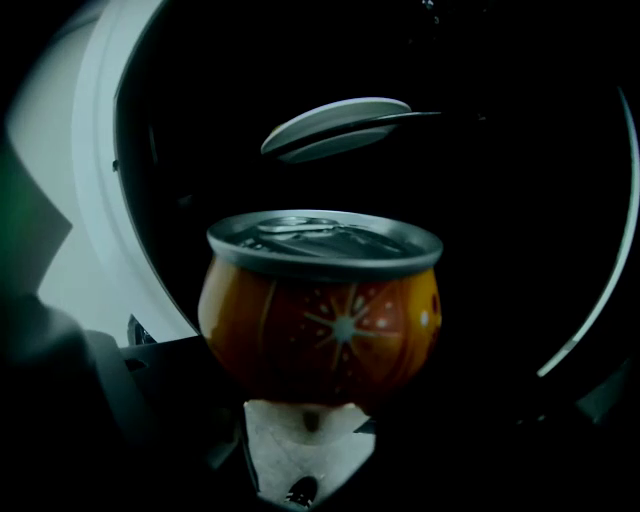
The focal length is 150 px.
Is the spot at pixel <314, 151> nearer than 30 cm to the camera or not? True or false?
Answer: true
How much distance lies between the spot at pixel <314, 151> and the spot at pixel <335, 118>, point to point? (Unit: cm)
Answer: Around 5.8 cm, point to point.
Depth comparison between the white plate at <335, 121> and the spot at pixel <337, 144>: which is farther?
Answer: It would be the spot at pixel <337, 144>.
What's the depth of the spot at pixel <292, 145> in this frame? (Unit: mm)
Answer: It's 125 mm away.
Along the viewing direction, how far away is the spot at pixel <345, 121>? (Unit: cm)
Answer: The depth is 10.0 cm.
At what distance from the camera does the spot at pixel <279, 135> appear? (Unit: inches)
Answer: About 4.7 in.
